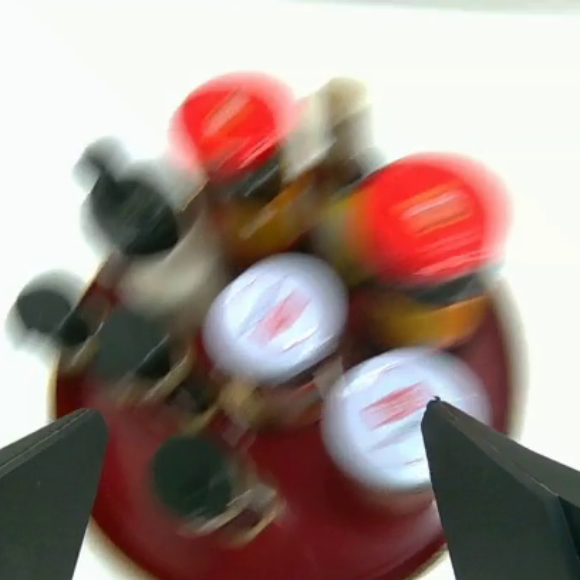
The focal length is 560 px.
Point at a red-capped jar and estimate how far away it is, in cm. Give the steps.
Pixel: (428, 226)
Edges: (350, 245), (498, 257)
Apparent size = √((498 - 350)² + (257 - 245)²) = 148 px
True size ≈ 6.7 cm
Distance = focal length · true size / apparent size = 560 · 6.7 / 148 = 25.4 cm
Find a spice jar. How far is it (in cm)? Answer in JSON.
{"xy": [273, 327], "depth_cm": 27.6}
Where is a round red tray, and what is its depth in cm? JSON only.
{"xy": [333, 555], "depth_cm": 31.7}
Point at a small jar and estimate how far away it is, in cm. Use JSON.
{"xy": [374, 405], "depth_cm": 25.0}
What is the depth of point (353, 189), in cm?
28.2
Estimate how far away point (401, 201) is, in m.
0.245
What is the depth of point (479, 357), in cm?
35.0
